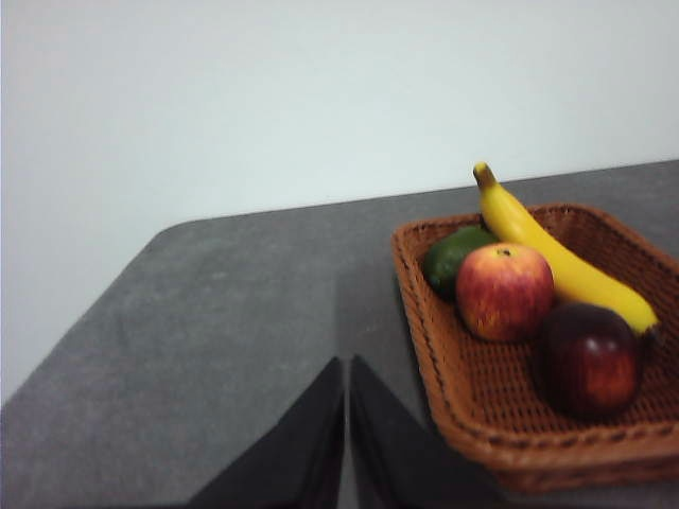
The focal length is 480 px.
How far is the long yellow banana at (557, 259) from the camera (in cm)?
39.2
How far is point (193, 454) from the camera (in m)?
0.317
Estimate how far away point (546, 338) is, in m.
0.292
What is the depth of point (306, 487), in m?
0.073
